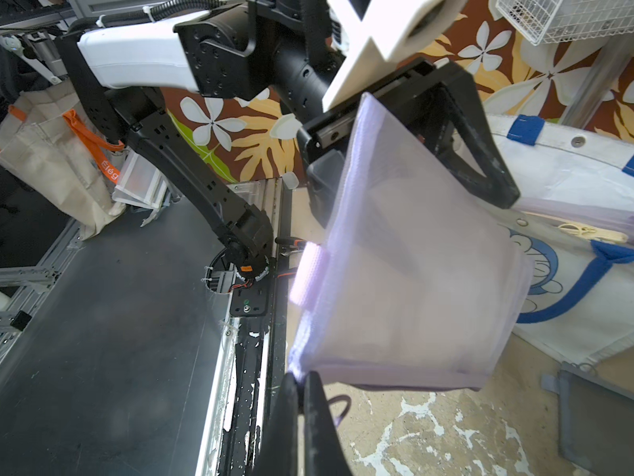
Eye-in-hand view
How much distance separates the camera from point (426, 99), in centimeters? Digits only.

17.6

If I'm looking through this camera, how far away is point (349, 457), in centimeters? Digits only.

36.6

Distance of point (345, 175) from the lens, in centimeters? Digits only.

10.8

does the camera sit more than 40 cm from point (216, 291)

Yes.

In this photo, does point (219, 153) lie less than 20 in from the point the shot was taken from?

No.

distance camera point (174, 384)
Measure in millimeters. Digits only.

425

